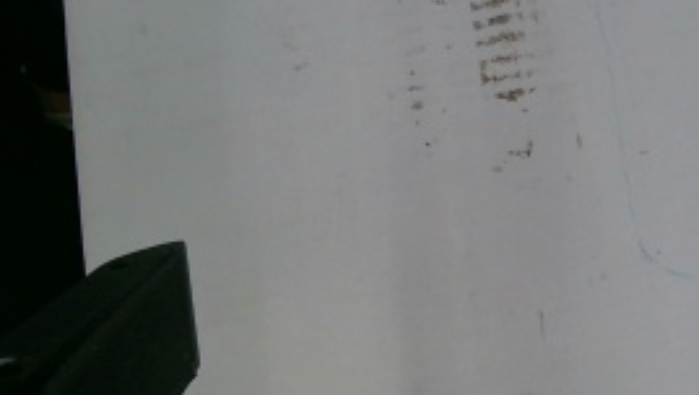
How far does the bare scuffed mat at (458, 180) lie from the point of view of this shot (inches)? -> About 12.4 inches from the camera.
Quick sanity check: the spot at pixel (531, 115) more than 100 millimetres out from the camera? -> yep
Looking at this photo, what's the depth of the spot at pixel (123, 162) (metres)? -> The camera is 0.316 metres from the spot at pixel (123, 162).
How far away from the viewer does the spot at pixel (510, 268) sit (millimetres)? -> About 307 millimetres from the camera.
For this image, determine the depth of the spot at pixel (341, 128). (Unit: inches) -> Looks like 12.5 inches.
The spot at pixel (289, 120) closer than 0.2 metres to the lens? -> nope
